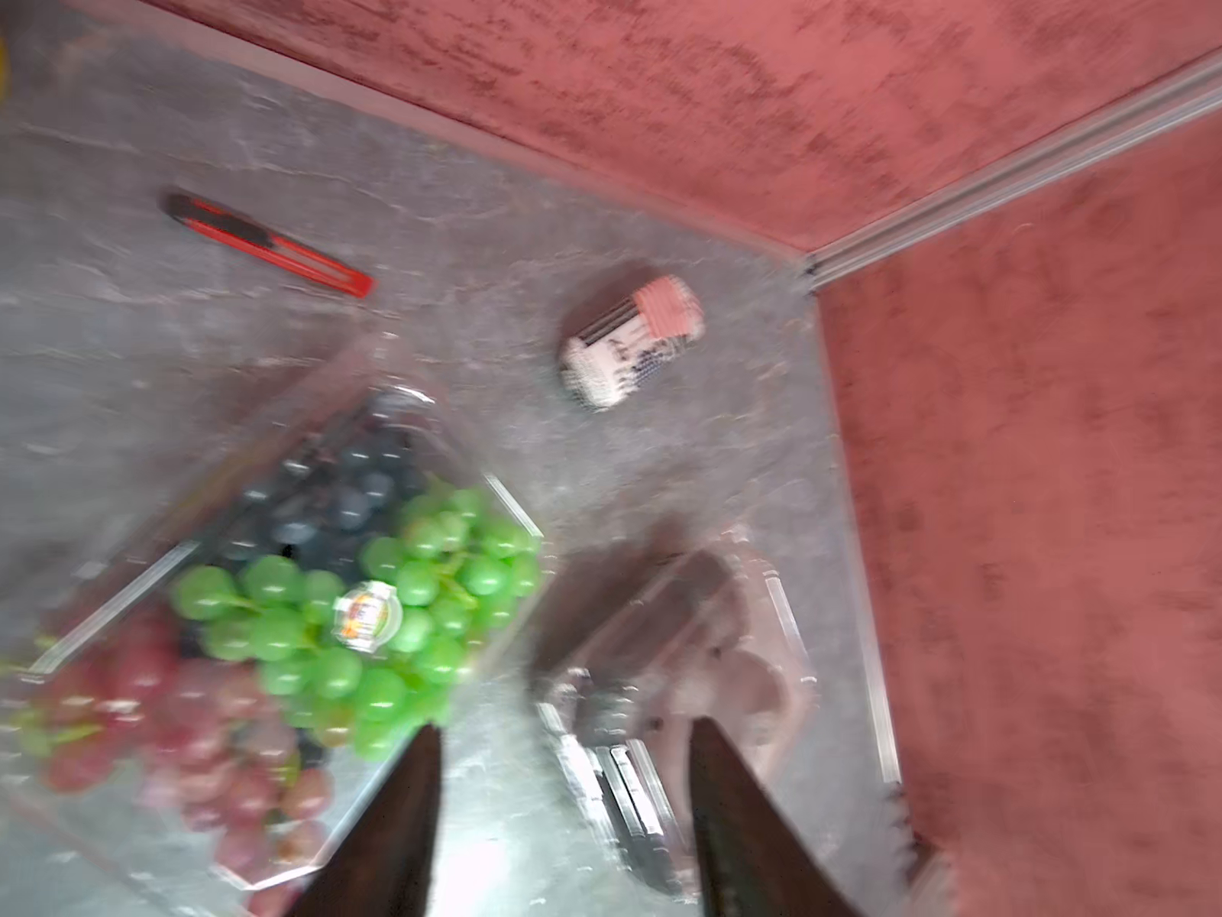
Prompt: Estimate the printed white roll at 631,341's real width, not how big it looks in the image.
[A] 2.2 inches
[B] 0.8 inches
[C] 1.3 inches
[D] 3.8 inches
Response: [A]

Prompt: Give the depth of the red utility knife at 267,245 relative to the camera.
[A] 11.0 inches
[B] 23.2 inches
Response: [A]

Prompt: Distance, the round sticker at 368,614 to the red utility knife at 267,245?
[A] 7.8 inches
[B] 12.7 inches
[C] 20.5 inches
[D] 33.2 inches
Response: [A]

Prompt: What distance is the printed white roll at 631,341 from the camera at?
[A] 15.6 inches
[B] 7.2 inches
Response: [A]

